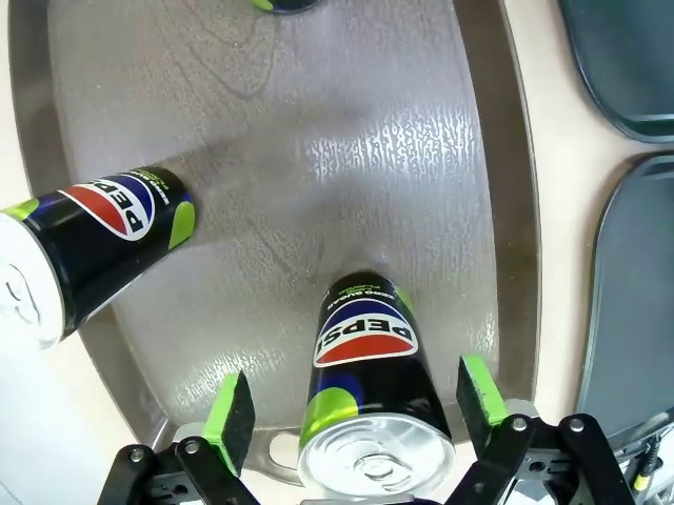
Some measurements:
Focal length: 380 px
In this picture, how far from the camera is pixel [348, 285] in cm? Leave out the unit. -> 19.7
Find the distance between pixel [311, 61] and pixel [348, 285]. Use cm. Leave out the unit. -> 11.8
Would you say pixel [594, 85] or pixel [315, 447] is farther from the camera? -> pixel [594, 85]
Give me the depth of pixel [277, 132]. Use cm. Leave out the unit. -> 19.1
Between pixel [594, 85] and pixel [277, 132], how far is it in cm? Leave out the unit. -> 18.7
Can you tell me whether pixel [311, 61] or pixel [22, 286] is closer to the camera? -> pixel [22, 286]
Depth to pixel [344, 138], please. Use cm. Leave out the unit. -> 19.1
